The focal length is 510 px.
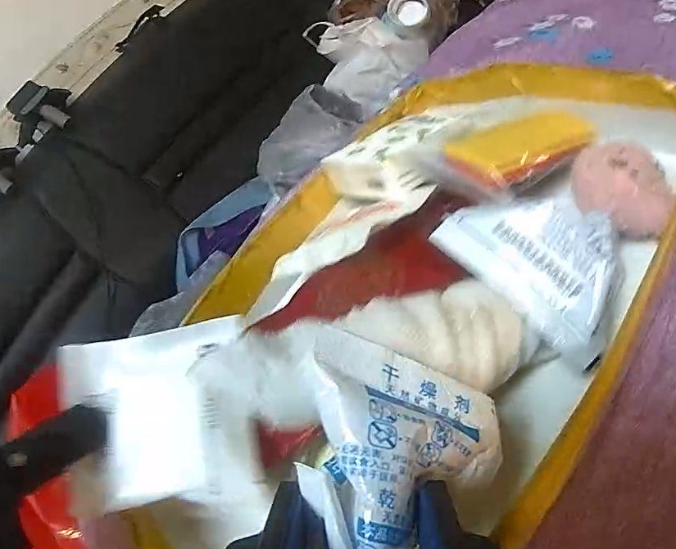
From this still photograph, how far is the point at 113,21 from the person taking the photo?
3.695ft

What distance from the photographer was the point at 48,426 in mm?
160

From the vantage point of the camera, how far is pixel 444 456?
0.12 meters

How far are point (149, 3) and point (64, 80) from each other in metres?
0.32

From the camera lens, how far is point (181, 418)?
17.2 cm

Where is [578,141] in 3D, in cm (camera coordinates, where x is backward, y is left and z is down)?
(-22.1, -11.5, -6.9)

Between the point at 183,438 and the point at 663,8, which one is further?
the point at 663,8

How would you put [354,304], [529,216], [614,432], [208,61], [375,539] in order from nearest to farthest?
[375,539] < [614,432] < [529,216] < [354,304] < [208,61]

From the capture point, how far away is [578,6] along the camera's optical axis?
14.13 inches

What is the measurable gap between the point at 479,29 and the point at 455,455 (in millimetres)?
393

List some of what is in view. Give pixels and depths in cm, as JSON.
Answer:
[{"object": "pink puff", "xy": [623, 182], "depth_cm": 18.3}, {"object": "red packet", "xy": [365, 272], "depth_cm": 20.9}]

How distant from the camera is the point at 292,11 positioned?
1162 mm

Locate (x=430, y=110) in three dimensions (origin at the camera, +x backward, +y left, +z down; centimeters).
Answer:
(-29.5, -5.5, -10.3)

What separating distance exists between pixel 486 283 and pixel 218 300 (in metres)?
0.14

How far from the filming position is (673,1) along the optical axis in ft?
1.03

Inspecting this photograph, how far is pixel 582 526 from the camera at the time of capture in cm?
13.4

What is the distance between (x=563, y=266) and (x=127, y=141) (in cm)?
105.3

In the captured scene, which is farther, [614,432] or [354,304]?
[354,304]
